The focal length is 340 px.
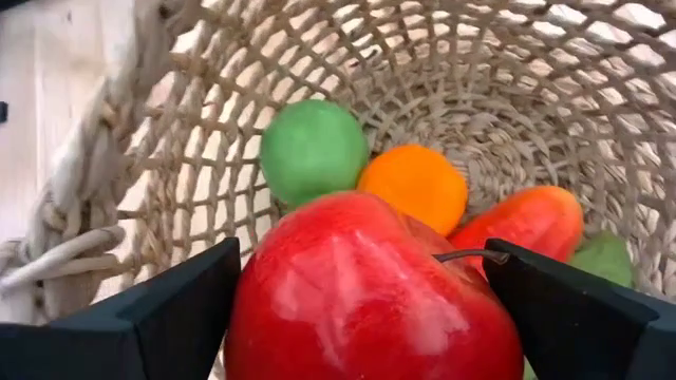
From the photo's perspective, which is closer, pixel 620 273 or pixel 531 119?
pixel 620 273

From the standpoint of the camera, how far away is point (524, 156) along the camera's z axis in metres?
0.273

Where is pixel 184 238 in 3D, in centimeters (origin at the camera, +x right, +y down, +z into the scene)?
(-9.5, 2.9, 21.5)

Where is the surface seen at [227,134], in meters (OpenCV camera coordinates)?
(-0.074, -0.039, 0.236)

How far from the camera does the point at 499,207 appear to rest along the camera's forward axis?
8.92 inches

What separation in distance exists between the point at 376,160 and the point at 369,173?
0.40 inches

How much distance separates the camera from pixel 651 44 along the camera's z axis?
19.5 centimetres

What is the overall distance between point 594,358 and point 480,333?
0.022m

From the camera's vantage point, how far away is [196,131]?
0.216m

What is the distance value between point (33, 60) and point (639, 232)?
25.16 inches

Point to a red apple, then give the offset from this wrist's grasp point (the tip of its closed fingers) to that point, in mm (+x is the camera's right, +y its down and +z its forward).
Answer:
(364, 301), offset (-4, 4, -38)

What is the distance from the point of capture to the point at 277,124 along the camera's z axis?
243 millimetres

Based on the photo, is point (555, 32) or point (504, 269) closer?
point (504, 269)

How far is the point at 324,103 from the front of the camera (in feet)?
0.806

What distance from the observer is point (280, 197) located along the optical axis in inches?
9.90

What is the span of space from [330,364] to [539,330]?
5.3 cm

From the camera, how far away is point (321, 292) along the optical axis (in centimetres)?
7.3

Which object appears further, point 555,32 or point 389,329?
point 555,32

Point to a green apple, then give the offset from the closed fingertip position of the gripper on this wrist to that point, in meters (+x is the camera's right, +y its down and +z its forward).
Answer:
(313, 150), offset (-0.025, -0.046, 0.121)
